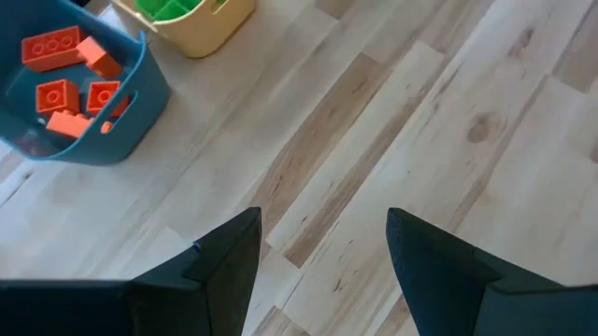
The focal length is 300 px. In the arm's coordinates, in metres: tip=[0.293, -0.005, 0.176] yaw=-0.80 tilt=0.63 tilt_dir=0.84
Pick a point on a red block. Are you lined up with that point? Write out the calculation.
Red block: at (103, 89)
Going straight down, the gripper lands at: (322, 244)
Offset right in the picture ≈ -0.236 m
Offset up in the picture ≈ 0.164 m
Picture right, in the arm's axes = (cos(yaw), sin(yaw)) = (cos(-0.80), sin(-0.80)) = (0.697, -0.717)
Picture up, in the arm's axes = (-sin(yaw), cos(yaw)) = (0.717, 0.697)
Move = offset right × picture right + offset up × picture up = -0.236 × (0.697, -0.717) + 0.164 × (0.717, 0.697) = (-0.047, 0.284) m
Goal = tip + move = (0.293, -0.005) + (-0.047, 0.284) = (0.246, 0.279) m
Distance to move = √((-0.047)² + 0.284²) = 0.288 m
Lined up (within 0.02 m)? 0.288 ≥ 0.02, so no
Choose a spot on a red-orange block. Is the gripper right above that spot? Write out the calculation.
Red-orange block: at (49, 49)
Going straight down, the gripper lands at: (322, 244)
Offset right in the picture ≈ -0.306 m
Offset up in the picture ≈ 0.213 m
Picture right, in the arm's axes = (cos(yaw), sin(yaw)) = (cos(-0.80), sin(-0.80)) = (0.697, -0.717)
Picture up, in the arm's axes = (-sin(yaw), cos(yaw)) = (0.717, 0.697)
Move = offset right × picture right + offset up × picture up = -0.306 × (0.697, -0.717) + 0.213 × (0.717, 0.697) = (-0.061, 0.368) m
Goal = tip + move = (0.293, -0.005) + (-0.061, 0.368) = (0.232, 0.363) m
Distance to move = √((-0.061)² + 0.368²) = 0.373 m
Lined up (within 0.02 m)? 0.373 ≥ 0.02, so no
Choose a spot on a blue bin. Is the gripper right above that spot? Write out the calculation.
Blue bin: at (32, 18)
Going straight down, the gripper lands at: (322, 244)
Offset right in the picture ≈ -0.325 m
Offset up in the picture ≈ 0.249 m
Picture right, in the arm's axes = (cos(yaw), sin(yaw)) = (cos(-0.80), sin(-0.80)) = (0.697, -0.717)
Picture up, in the arm's axes = (-sin(yaw), cos(yaw)) = (0.717, 0.697)
Move = offset right × picture right + offset up × picture up = -0.325 × (0.697, -0.717) + 0.249 × (0.717, 0.697) = (-0.048, 0.407) m
Goal = tip + move = (0.293, -0.005) + (-0.048, 0.407) = (0.245, 0.402) m
Distance to move = √((-0.048)² + 0.407²) = 0.410 m
Lined up (within 0.02 m)? 0.410 ≥ 0.02, so no
